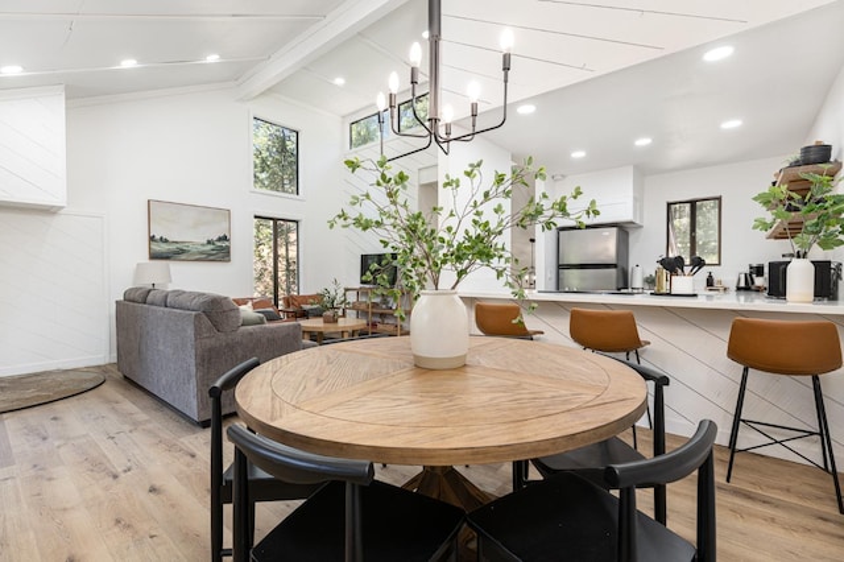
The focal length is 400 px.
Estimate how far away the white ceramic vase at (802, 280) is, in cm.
222.5
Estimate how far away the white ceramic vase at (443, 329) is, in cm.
136.7
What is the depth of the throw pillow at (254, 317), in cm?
341.4
